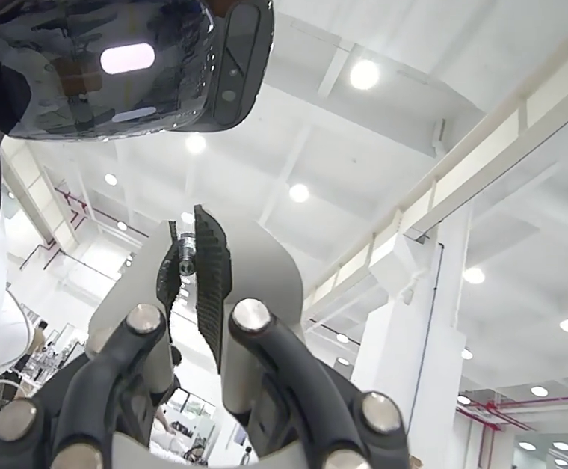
Comparing point 325,59 and point 149,322, the more distant object is point 325,59.
Comparing point 60,125 and point 81,246, the more distant object is point 81,246.
Comparing point 252,264 and point 543,48, the more distant object is point 543,48.
From where the picture was taken, point 335,34 is about 3.51 meters away.
Point 252,264 lies at a distance from point 60,125 of about 0.24 meters.
Point 543,48 and point 81,246 are 8.10 meters apart.
